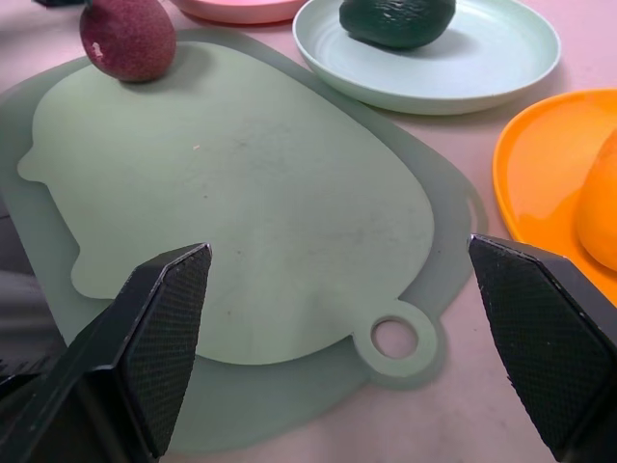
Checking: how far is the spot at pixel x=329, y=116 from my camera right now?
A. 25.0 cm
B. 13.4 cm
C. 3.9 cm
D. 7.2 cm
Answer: A
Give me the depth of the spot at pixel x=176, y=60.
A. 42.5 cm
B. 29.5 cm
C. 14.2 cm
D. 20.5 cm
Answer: B
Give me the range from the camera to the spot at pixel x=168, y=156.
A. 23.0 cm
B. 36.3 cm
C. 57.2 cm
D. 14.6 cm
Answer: A
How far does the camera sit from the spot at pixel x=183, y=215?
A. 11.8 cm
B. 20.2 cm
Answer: B
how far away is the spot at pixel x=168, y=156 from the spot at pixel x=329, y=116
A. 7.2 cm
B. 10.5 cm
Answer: B
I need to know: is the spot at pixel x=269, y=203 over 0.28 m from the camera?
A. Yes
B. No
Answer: B
